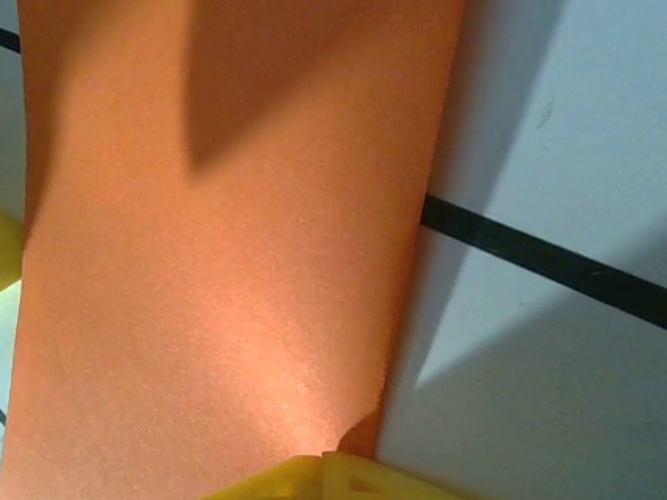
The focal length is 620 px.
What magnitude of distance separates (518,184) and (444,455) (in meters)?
0.037

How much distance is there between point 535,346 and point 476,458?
0.018 meters

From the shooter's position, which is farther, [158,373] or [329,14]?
[158,373]

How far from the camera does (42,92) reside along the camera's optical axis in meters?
0.126

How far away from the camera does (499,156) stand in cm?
7.3

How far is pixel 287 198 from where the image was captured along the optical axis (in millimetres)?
89

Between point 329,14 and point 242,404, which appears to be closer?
point 329,14

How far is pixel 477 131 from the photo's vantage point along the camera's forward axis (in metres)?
0.074

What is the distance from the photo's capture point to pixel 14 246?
0.144 m

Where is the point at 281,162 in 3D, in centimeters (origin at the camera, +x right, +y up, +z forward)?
(-0.8, 1.3, 8.9)

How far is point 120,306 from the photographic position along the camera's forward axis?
0.392ft

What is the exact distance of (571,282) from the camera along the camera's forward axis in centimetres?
7.0

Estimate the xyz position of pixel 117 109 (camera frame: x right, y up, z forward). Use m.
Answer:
(-0.040, 0.026, 0.111)

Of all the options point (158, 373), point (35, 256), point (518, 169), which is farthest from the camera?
point (35, 256)

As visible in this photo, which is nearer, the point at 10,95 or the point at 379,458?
the point at 379,458

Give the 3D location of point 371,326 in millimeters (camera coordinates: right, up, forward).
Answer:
(5, -10, 84)

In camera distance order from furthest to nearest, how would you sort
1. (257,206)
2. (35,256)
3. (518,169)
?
(35,256)
(257,206)
(518,169)

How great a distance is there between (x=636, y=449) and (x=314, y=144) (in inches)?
2.12

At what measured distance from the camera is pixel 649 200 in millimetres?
64

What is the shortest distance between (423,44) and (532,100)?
0.015 metres

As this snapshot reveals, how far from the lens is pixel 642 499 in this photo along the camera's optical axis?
0.067m

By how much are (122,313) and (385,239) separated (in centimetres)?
6.3

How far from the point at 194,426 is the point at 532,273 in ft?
0.224
